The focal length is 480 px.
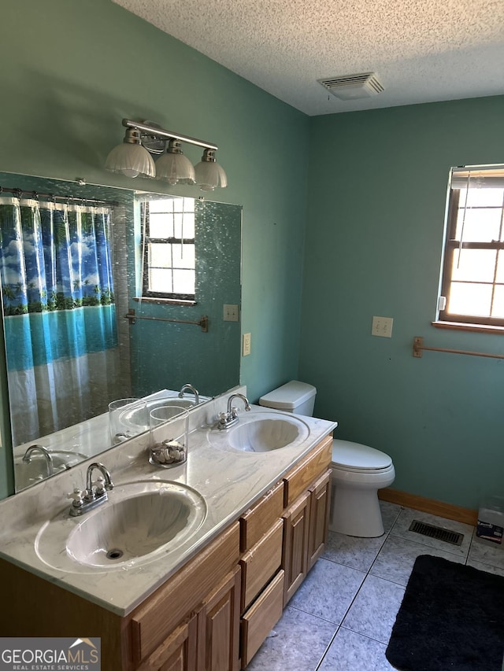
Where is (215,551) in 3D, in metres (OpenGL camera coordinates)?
(-0.11, -0.68, -1.52)

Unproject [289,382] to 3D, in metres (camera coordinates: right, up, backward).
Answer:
(0.25, -0.31, -3.22)

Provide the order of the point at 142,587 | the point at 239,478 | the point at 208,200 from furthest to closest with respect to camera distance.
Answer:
1. the point at 208,200
2. the point at 239,478
3. the point at 142,587

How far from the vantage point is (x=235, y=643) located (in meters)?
1.71

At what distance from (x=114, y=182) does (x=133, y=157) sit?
0.61ft

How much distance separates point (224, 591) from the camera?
159cm

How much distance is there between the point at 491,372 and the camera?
9.14 feet

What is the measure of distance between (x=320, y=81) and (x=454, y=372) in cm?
179

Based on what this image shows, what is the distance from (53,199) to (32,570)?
3.59 ft

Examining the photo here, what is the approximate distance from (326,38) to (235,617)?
2211mm

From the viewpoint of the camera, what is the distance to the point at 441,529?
290 centimetres

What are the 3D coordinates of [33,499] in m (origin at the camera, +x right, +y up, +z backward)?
(-0.68, -0.51, -1.51)

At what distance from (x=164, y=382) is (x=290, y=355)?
4.15 ft

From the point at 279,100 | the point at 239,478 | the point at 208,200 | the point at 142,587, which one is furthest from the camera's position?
the point at 279,100

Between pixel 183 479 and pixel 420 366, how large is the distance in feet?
5.87

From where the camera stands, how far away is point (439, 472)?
3016mm

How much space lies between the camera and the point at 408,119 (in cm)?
281

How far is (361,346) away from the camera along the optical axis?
3.14 meters

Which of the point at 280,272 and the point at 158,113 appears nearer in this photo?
the point at 158,113

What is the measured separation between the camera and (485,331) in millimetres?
2766

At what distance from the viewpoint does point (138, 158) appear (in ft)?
5.30

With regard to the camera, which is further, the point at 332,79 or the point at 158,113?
the point at 332,79

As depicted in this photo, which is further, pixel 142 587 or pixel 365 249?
pixel 365 249
